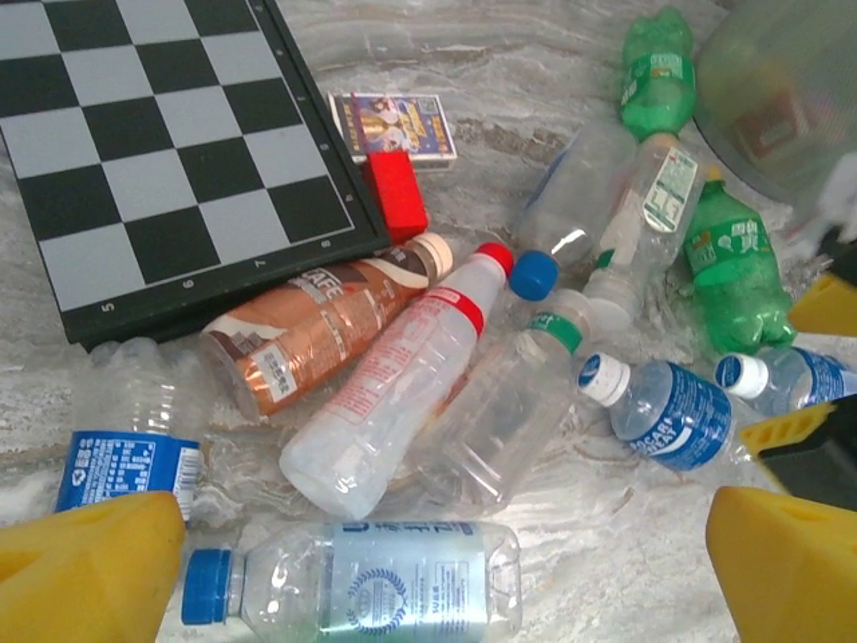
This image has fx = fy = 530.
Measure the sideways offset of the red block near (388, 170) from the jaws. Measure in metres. 0.04 m left
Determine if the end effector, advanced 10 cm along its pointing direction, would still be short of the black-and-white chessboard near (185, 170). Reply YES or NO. YES
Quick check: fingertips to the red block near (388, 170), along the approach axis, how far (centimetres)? 30 cm
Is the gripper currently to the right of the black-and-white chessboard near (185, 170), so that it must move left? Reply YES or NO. YES
